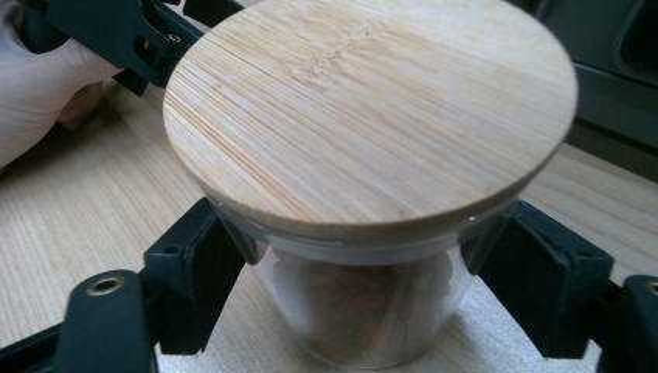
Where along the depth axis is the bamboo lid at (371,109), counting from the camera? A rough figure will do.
Somewhere near 54mm.
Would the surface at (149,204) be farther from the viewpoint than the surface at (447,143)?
Yep.
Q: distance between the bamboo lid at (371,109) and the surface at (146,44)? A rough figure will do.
Somewhere around 122mm.
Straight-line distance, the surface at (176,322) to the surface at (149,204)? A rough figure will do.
It's about 103mm.
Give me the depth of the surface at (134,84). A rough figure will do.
The camera is 162mm from the surface at (134,84).
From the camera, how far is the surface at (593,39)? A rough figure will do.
Looks like 131mm.
